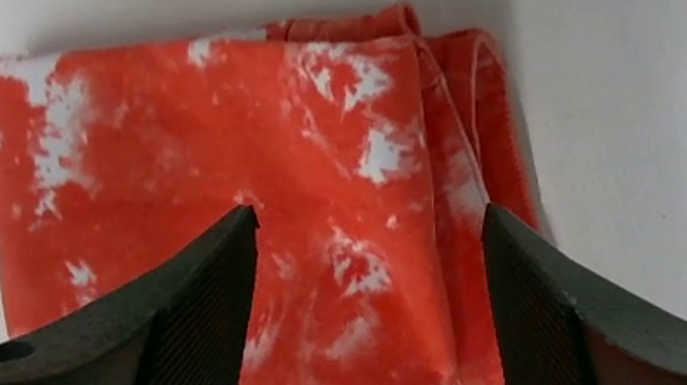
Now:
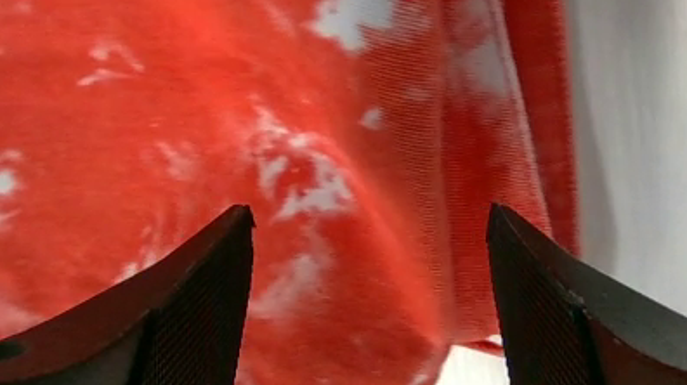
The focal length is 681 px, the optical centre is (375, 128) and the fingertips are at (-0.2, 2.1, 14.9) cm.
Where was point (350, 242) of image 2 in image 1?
[389, 309]
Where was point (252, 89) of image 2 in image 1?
[329, 215]
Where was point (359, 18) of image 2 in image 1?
[380, 165]
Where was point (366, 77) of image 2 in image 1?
[386, 197]
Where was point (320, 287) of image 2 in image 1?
[370, 338]
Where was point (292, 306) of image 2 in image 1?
[352, 351]
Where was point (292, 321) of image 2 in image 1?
[351, 361]
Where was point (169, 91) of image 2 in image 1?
[279, 219]
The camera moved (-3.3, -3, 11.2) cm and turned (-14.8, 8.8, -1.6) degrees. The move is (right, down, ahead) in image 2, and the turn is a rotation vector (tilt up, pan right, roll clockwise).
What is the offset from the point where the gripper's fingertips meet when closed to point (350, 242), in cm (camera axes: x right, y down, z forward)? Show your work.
In image 1: (389, 309)
Lens distortion: small
With the camera's turn undone = (389, 309) rotated by (14.8, -8.8, 1.6) degrees = (282, 128)
Shift in y = 128 - 242 = -114 px
Pixels from centre = 128 - 128 = 0 px
Depth = (focal length * move down - pixels from centre * move ahead) / shift = (681 * (-3) - 0 * 11.2) / (-114) = (-2043 - 0) / (-114) = -2043 / (-114) = 17.9 cm
Right of the camera = (x - centre x) * depth / focal length = (350 - 375) * 17.9 / 681 = -0.7 cm
Down from the camera = (y - centre y) * depth / focal length = (242 - 128) * 17.9 / 681 = 3.0 cm
Offset = (right, down, depth) - fingertips = (-0.7, 3.0, 17.9) - (-0.2, 2.1, 14.9) = (-0.5, 0.9, 3.0) cm
Between the fingers? no
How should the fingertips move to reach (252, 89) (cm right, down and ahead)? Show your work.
In image 1: (329, 215)
Lens distortion: small
With the camera's turn undone = (329, 215) rotated by (14.8, -8.8, 1.6) degrees = (221, 35)
Shift in y = 35 - 89 = -54 px
Pixels from centre = 35 - 128 = -93 px
Depth = (focal length * move down - pixels from centre * move ahead) / shift = (681 * (-3) - (-93) * 11.2) / (-54) = (-2043 - (-1041.6)) / (-54) = -1001.4 / (-54) = 18.5 cm
Right of the camera = (x - centre x) * depth / focal length = (252 - 375) * 18.5 / 681 = -3.3 cm
Down from the camera = (y - centre y) * depth / focal length = (89 - 128) * 18.5 / 681 = -1.1 cm
Offset = (right, down, depth) - fingertips = (-3.3, -1.1, 18.5) - (-0.2, 2.1, 14.9) = (-3.1, -3.2, 3.6) cm
Between the fingers? no
